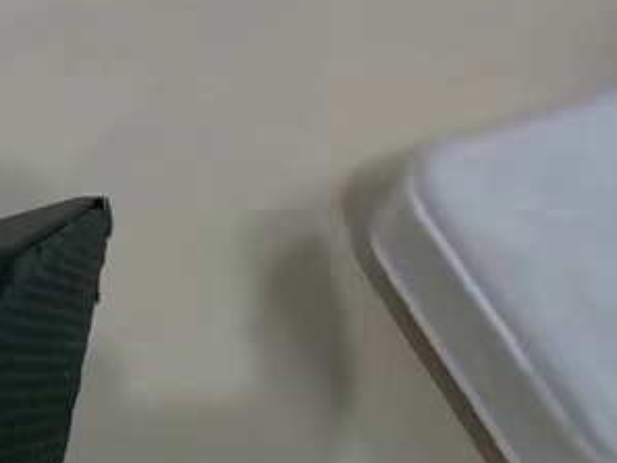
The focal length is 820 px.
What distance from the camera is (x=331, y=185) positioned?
8.21 inches

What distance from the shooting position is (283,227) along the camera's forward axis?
19.9 centimetres

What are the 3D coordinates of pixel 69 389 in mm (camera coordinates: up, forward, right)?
(-17, 90, -26)

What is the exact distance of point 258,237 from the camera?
19.6cm

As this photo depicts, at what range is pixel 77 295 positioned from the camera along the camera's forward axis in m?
0.092

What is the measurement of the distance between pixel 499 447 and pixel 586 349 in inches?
1.23

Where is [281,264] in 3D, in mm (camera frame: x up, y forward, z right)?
(-8, 194, -6)

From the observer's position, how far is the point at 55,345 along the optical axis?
0.278 feet

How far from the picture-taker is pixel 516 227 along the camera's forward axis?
0.176 m

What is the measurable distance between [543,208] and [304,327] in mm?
59

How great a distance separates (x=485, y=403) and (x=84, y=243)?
0.357 ft

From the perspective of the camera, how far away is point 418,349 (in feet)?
0.623

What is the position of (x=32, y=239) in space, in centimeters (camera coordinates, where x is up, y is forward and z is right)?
(-0.1, 8.2, -2.7)

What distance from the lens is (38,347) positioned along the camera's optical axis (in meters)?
0.080

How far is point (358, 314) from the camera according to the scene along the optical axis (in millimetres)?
191
